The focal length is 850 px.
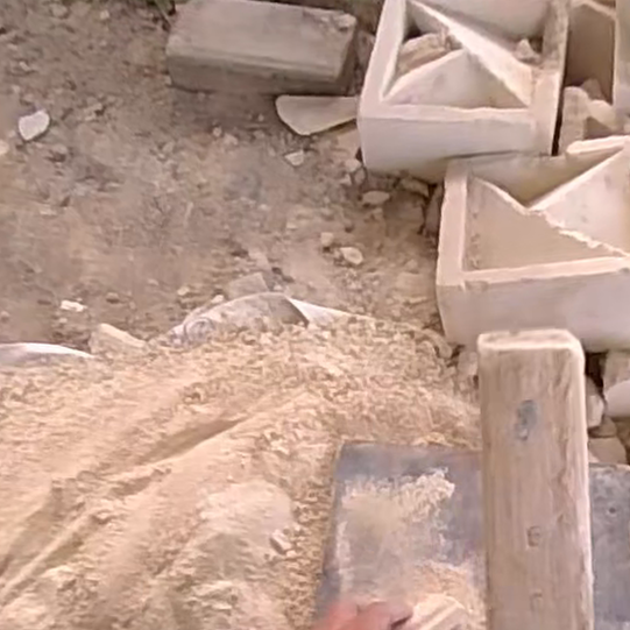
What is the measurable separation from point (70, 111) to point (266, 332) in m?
0.410

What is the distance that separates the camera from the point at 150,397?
0.748 metres

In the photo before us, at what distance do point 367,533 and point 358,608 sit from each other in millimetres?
84

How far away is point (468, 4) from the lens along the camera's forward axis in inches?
37.67

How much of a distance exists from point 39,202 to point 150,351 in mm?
262

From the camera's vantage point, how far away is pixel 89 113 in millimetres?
1028

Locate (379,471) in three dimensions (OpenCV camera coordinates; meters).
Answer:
(0.052, 0.128, 0.685)

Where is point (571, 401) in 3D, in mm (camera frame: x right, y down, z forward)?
(112, 38, 368)

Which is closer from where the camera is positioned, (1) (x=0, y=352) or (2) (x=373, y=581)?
(2) (x=373, y=581)

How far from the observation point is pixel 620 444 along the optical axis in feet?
2.449

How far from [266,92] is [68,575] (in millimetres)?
609

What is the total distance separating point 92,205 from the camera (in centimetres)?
95.2

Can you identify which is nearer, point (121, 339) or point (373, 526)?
point (373, 526)

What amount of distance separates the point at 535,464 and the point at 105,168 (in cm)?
72.7

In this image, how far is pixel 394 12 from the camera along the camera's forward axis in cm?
96.5

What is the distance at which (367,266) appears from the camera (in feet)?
2.899

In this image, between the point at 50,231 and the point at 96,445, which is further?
the point at 50,231

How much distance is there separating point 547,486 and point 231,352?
45.4cm

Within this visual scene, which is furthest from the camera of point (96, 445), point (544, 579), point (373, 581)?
point (96, 445)

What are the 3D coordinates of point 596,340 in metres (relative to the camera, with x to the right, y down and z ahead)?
(0.253, 0.024, 0.763)

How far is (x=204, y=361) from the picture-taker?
30.68 inches

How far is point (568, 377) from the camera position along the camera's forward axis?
36.8 cm

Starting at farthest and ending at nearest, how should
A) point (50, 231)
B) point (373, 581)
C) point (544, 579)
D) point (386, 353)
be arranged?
1. point (50, 231)
2. point (386, 353)
3. point (373, 581)
4. point (544, 579)
